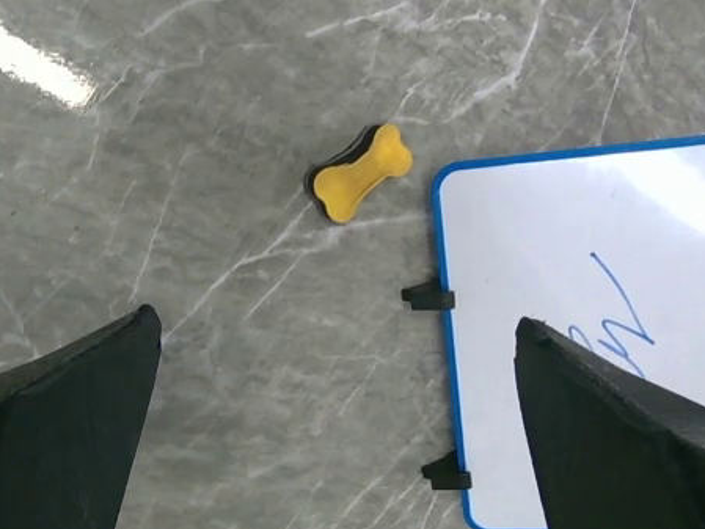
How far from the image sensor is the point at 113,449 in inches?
4.86

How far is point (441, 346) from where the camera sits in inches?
18.94

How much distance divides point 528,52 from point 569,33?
0.049m

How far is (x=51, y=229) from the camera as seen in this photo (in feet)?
1.102

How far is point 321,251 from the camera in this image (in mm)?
417

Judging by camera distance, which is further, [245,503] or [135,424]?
[245,503]

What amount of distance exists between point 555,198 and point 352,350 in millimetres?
176

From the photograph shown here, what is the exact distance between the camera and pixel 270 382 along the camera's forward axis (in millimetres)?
414

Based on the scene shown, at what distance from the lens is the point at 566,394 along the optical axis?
0.110 metres

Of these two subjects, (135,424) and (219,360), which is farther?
(219,360)

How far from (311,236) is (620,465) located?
1.100ft

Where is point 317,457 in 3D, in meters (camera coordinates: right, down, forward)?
(-0.025, 0.138, 0.442)

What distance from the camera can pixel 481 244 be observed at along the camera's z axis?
431 mm

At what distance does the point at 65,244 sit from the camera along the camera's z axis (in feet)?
1.117

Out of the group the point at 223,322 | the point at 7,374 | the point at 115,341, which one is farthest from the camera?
the point at 223,322

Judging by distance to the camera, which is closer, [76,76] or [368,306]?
[76,76]

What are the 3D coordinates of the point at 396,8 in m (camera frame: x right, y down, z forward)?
(0.030, -0.175, 0.416)

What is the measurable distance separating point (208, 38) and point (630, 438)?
1.118ft

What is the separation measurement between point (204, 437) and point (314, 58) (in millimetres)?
254

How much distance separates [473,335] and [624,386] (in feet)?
1.171

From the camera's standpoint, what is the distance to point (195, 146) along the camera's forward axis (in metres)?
0.366

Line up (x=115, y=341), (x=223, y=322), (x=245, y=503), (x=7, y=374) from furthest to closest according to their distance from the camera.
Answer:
(x=245, y=503) > (x=223, y=322) > (x=115, y=341) > (x=7, y=374)

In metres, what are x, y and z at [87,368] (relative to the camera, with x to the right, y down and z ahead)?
(-0.048, 0.019, 0.111)
